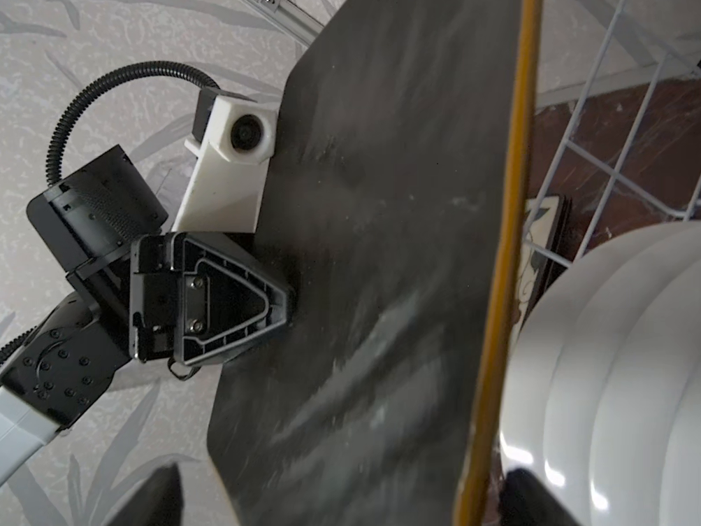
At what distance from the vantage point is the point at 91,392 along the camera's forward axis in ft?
1.062

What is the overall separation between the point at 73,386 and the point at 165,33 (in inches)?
22.32

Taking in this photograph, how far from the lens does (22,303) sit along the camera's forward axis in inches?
26.54

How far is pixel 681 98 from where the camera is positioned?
1.432 feet

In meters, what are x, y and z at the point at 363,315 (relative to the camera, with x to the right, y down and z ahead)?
(0.004, 0.014, 0.142)

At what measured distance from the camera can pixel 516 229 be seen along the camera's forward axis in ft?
0.289

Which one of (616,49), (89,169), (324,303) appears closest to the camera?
(324,303)

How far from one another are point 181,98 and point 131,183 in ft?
1.547

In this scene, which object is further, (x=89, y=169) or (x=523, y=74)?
(x=89, y=169)

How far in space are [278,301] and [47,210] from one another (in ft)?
0.589

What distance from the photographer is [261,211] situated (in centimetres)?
27.4

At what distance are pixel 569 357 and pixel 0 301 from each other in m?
0.747

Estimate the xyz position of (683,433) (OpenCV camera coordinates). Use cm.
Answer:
(11.0, 5.2, 16.5)

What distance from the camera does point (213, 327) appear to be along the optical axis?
0.811 feet

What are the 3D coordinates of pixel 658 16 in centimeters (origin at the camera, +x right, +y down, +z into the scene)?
(29.9, -22.6, 45.1)

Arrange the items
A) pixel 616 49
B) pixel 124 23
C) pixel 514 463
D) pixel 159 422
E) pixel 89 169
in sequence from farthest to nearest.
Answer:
pixel 159 422 → pixel 124 23 → pixel 616 49 → pixel 89 169 → pixel 514 463

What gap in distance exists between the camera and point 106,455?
0.746 metres

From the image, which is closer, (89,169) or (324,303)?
(324,303)

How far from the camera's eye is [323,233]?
19.3 cm

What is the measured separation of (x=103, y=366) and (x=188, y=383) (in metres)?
0.486

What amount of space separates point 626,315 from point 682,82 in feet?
1.183

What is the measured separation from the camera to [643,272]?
208 millimetres
